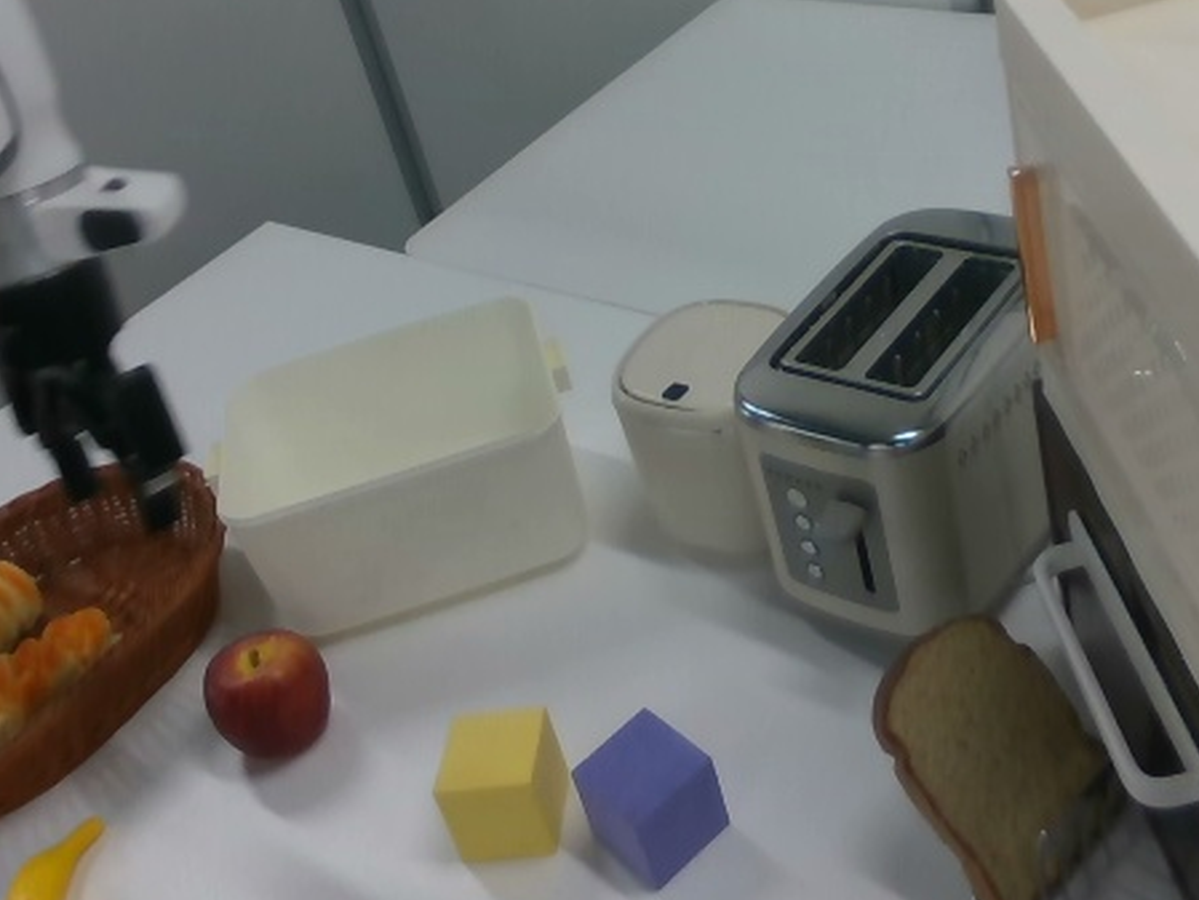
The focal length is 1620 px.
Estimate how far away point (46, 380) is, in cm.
96.4
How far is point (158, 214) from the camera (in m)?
0.905
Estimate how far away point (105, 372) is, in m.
0.938
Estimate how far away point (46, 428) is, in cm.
98.3
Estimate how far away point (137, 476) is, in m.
0.939
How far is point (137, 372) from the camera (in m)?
0.922
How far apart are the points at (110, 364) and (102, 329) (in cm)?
2.1
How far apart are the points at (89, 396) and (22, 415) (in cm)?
9.9
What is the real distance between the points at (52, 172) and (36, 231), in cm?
3.4
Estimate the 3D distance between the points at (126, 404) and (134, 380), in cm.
1.4
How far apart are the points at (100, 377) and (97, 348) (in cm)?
1.8
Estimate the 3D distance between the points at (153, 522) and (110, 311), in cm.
12.7
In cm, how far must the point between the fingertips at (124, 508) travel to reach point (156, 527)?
5.1
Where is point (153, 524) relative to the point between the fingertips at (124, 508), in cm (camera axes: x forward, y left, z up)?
-4.0, -3.1, -0.4
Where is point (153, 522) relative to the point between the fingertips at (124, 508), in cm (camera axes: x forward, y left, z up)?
-4.0, -3.1, -0.3
